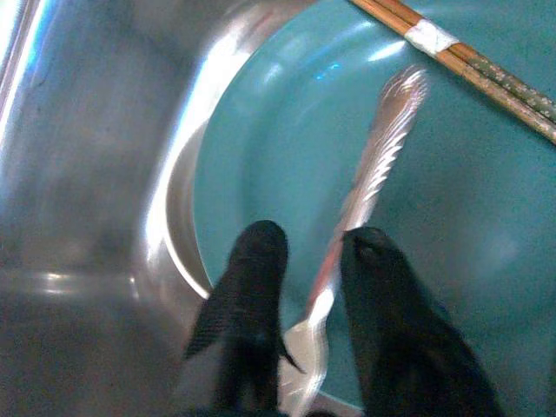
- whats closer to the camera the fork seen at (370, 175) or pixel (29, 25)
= fork seen at (370, 175)
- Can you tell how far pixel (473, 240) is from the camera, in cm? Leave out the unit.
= 14.9
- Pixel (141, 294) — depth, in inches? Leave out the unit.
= 12.2
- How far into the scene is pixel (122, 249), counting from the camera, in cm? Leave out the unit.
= 31.3
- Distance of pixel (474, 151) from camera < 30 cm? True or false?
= True
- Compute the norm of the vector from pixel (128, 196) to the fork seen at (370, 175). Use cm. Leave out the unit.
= 24.4
